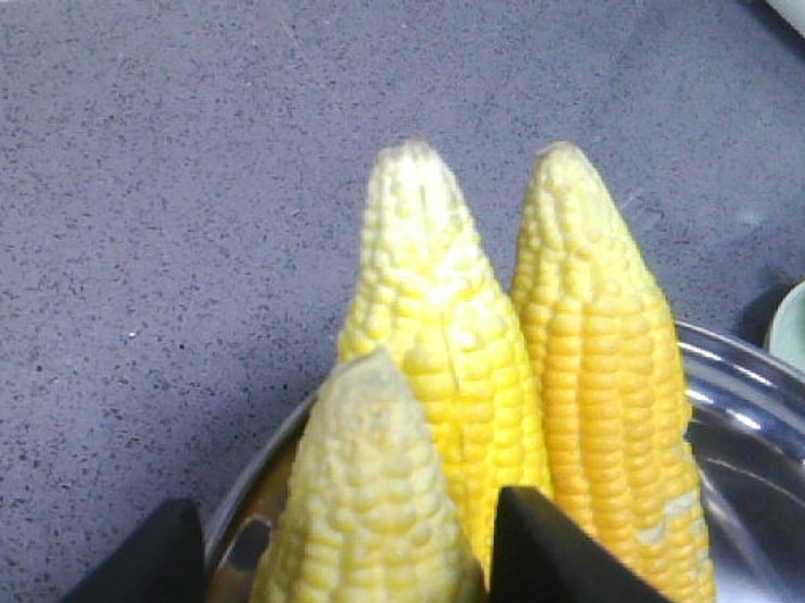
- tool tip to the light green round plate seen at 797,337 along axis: 31.0 centimetres
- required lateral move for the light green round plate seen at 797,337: right
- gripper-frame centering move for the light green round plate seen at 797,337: 25.7 centimetres right; 8.5 centimetres down
